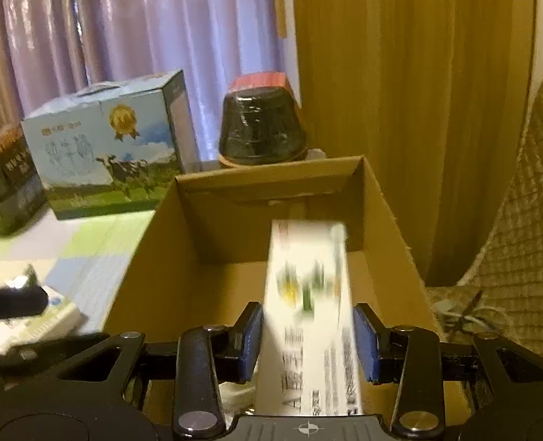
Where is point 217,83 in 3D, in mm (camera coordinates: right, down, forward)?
(-223, -550, 1445)

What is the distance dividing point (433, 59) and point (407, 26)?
8.6 centimetres

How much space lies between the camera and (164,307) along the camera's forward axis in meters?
0.35

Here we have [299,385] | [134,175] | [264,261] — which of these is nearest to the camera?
[299,385]

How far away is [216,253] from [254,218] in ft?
0.23

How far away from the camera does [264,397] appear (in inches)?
4.55

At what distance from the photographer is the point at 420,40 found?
61.8 centimetres

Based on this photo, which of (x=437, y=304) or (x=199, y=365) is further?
(x=437, y=304)

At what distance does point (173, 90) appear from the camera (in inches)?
21.78

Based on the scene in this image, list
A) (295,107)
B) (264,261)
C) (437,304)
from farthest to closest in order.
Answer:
1. (437,304)
2. (295,107)
3. (264,261)

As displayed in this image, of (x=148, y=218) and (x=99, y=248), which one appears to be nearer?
(x=99, y=248)

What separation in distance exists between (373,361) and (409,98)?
0.69 metres

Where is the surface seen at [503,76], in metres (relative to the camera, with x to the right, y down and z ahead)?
(0.482, -0.308, 0.647)

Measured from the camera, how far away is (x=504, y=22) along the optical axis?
58.2 cm

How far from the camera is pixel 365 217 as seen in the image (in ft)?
1.40

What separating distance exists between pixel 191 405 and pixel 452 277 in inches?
41.13

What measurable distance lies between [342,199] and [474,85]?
1.596ft

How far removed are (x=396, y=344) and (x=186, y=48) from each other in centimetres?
149.9

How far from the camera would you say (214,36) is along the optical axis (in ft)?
4.41

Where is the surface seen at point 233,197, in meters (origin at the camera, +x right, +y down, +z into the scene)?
(-0.043, -0.026, 0.424)

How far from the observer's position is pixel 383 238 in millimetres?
334

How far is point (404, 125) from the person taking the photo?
2.352 ft

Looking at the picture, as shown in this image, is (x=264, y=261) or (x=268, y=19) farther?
(x=268, y=19)
